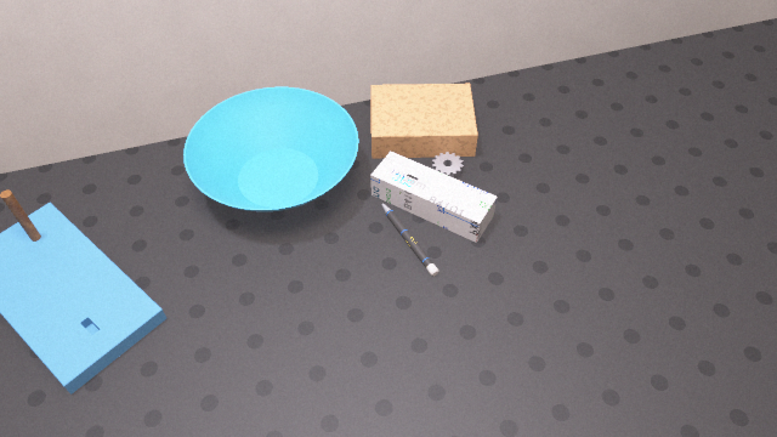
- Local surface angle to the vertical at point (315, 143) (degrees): 44
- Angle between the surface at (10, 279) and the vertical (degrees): 90
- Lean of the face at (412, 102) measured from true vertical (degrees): 90
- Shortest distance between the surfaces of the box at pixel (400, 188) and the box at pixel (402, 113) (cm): 1.8
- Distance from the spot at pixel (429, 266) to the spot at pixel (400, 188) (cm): 7.8
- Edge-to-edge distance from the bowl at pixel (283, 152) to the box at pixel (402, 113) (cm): 2.3
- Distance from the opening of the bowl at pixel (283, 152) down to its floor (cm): 4.5
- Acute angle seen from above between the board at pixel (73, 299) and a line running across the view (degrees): 42
